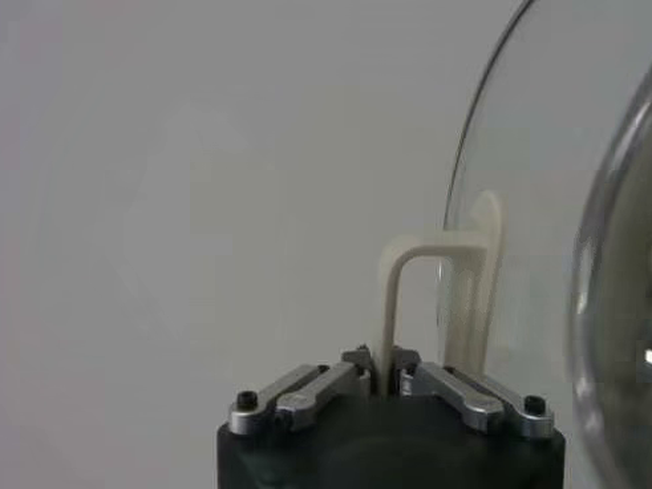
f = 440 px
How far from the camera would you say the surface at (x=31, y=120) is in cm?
Roughly 51.2 cm.
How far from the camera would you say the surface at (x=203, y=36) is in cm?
Roughly 47.5 cm.
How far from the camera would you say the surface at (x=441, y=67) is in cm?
Roughly 45.4 cm.
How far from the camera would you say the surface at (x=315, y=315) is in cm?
Roughly 51.6 cm.
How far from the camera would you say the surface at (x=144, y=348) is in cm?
Roughly 54.7 cm.
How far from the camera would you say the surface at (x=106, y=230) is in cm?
Roughly 52.5 cm.
